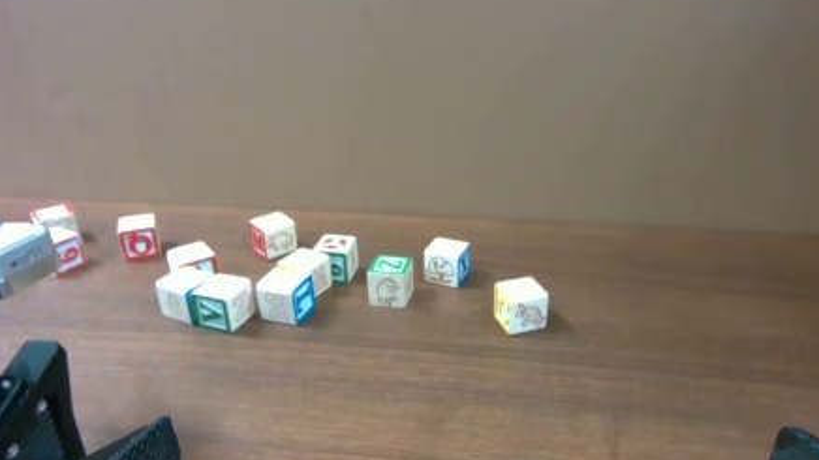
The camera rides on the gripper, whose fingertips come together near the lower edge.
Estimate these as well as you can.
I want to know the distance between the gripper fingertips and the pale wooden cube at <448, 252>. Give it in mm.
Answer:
It measures 410 mm.
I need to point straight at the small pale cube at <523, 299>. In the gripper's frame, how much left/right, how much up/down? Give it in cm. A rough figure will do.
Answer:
Go 3 cm right and 16 cm down.
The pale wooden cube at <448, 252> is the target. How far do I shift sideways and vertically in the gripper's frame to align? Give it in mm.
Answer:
Go 23 mm left and 152 mm down.
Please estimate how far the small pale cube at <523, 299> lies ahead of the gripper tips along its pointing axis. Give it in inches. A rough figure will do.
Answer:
12 in more.
